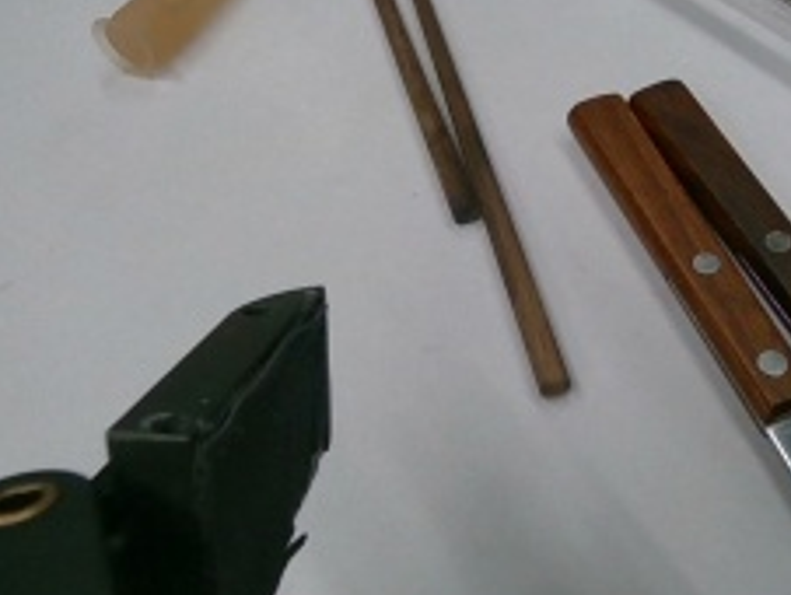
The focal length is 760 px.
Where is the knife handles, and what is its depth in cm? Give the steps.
Pixel: (708, 239)
Edge pixels: (662, 275), (718, 239)
Span in pixels = √((718 − 662)² + (275 − 239)²) = 67 px
Physical span ≈ 1.5 cm
Depth = focal length × physical span / span in pixels = 760 × 1.5 / 67 = 17.0 cm
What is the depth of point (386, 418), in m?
0.160
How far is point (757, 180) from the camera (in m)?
0.179
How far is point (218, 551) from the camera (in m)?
0.065
